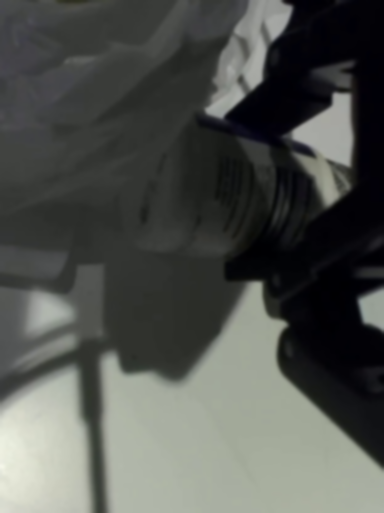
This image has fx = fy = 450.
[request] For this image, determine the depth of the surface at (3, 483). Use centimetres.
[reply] 12.9 centimetres
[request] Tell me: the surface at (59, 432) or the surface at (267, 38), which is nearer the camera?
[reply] The surface at (59, 432)
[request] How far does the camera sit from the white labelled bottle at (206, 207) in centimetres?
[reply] 13.7 centimetres
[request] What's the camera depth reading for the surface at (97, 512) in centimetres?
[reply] 14.2 centimetres
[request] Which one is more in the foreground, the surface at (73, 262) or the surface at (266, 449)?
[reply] The surface at (73, 262)
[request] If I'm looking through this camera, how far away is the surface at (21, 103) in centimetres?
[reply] 12.8 centimetres
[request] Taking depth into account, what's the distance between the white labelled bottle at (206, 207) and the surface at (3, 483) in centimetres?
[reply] 10.1 centimetres
